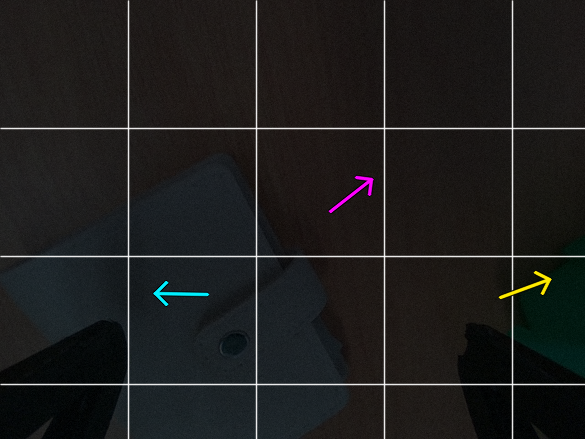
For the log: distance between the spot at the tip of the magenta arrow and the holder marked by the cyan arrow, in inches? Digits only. 3.4
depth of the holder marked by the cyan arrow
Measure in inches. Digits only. 4.3
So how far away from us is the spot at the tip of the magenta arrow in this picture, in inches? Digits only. 5.3
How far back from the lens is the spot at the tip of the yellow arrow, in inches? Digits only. 6.2
